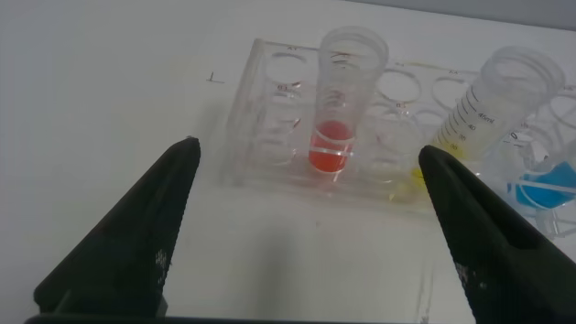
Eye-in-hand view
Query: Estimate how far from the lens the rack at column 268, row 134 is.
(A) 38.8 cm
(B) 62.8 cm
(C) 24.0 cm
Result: (C)
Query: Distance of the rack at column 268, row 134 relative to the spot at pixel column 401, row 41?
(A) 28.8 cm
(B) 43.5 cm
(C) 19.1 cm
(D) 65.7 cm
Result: (C)
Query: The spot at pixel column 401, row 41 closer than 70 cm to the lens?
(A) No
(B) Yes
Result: (B)
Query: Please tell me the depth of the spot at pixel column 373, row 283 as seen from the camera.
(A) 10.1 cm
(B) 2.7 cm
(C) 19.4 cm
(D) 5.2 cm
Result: (C)
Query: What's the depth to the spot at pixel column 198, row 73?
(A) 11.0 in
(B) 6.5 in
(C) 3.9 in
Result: (A)
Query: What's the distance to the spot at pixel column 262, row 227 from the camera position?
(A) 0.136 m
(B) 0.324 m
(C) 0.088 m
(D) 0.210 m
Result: (D)
